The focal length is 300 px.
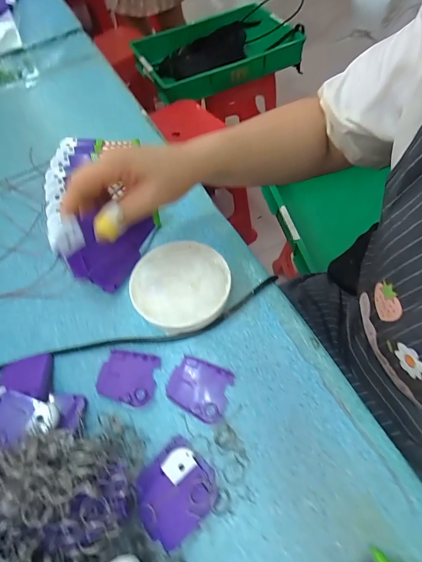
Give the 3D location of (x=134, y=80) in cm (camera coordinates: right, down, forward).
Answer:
(-35.8, -94.0, 145.6)

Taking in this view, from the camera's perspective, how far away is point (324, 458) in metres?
0.26

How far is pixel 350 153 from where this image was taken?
13.40 inches

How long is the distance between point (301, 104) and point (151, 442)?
40.1cm

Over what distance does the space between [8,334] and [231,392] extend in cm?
25.4

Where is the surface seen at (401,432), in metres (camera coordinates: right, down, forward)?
(0.205, 0.163, 0.319)

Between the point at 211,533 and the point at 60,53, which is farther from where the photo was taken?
the point at 60,53

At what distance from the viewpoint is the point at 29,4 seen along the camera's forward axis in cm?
81.0

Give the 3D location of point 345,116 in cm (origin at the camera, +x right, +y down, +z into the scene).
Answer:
(13.8, -16.8, 31.3)

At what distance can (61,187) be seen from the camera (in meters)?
0.40

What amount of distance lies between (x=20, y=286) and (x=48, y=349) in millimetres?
96

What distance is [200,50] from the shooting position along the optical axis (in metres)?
1.13

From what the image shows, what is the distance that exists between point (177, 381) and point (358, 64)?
360mm

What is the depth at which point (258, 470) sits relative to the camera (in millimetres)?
257

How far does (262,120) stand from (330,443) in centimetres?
33.5

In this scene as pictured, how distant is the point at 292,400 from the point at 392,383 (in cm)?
14.8

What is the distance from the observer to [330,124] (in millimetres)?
333

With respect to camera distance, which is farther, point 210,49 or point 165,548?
point 210,49

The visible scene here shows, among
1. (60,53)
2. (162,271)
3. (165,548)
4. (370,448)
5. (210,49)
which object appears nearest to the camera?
(165,548)

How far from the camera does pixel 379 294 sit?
31.2cm

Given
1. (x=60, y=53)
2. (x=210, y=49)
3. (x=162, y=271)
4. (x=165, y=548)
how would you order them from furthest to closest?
(x=210, y=49) → (x=60, y=53) → (x=162, y=271) → (x=165, y=548)

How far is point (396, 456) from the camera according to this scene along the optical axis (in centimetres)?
25.7
